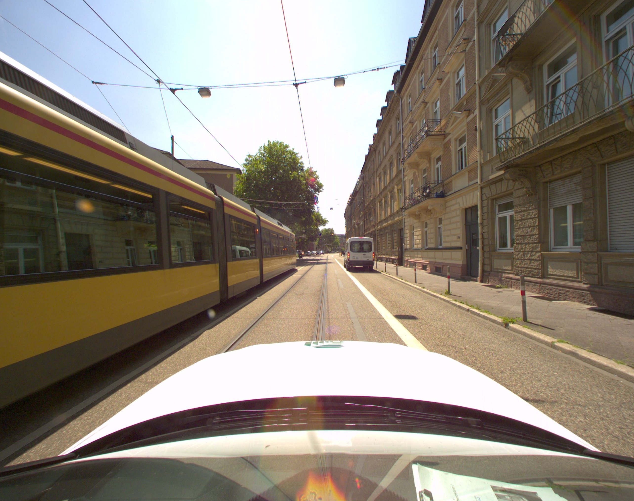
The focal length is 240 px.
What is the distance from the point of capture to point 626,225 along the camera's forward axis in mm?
5294

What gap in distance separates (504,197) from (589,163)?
3220 millimetres

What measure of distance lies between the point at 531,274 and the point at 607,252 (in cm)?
212

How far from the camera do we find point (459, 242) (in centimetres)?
1163

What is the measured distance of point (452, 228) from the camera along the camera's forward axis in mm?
12354

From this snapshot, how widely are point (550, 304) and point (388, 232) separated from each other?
20.0m

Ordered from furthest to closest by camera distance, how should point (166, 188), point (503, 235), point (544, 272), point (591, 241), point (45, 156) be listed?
point (503, 235)
point (544, 272)
point (591, 241)
point (166, 188)
point (45, 156)

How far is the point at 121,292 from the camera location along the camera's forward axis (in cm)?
313

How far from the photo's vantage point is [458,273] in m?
11.8

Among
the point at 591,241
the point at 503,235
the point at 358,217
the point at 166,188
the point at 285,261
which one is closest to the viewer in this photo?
the point at 166,188

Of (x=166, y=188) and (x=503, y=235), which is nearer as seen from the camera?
(x=166, y=188)

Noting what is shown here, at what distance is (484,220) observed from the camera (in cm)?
975

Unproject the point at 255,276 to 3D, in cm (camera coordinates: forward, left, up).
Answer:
(881, 224, -94)

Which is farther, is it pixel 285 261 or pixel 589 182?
pixel 285 261

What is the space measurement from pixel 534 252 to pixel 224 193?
970 centimetres

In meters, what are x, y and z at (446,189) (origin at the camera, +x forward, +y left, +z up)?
(12.86, -7.04, 3.23)

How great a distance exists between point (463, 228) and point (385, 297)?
21.8 ft

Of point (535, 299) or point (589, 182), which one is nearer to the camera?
point (589, 182)

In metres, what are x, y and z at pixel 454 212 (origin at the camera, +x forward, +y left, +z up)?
(11.99, -6.96, 1.90)

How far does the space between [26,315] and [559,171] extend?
10.6 m

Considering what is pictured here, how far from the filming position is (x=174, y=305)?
416 cm

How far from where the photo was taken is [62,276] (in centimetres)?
245

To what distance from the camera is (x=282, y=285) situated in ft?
36.0
